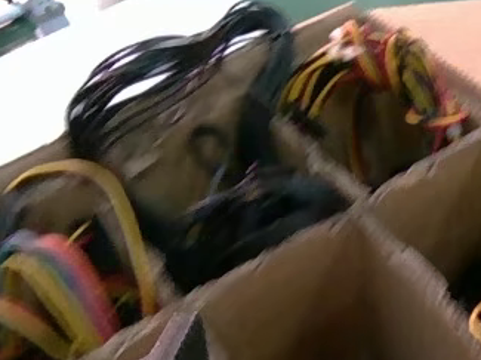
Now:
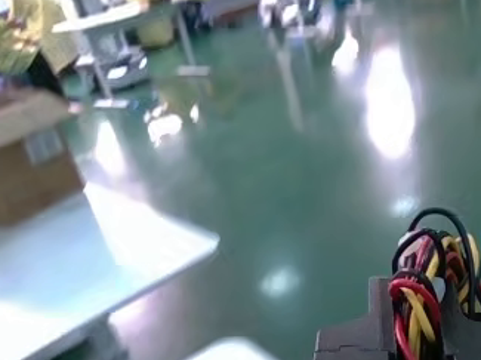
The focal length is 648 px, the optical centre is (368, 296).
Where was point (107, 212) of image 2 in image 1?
out of view
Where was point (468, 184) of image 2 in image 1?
out of view
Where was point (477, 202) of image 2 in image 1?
out of view
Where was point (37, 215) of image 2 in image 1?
out of view
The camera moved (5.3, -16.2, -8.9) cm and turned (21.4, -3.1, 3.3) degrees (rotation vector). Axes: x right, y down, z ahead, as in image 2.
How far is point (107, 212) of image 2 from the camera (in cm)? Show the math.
Match in image 1: out of view, so can't triangulate
Depth by eye ≈ 175.5 cm
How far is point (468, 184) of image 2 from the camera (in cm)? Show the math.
Match in image 1: out of view, so can't triangulate
Depth by eye ≈ 258.1 cm
